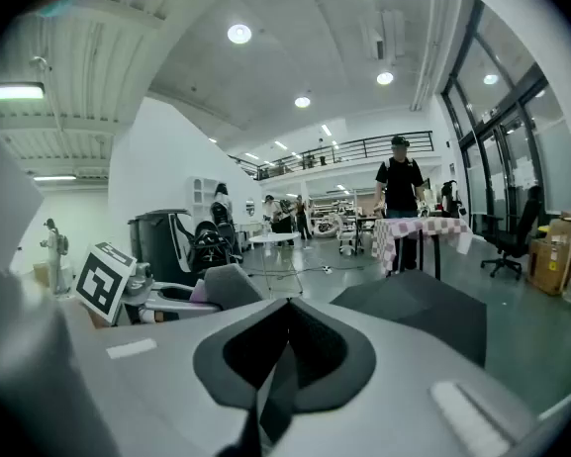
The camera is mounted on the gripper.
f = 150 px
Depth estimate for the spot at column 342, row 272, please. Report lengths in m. approx. 2.024 m
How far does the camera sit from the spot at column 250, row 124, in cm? approx. 614.1 cm
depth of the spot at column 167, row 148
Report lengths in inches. approx. 92.7 in
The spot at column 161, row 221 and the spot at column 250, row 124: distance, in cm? approx. 670.1 cm
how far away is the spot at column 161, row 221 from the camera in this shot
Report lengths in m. approx. 1.515 m
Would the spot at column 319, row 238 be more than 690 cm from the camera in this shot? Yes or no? no
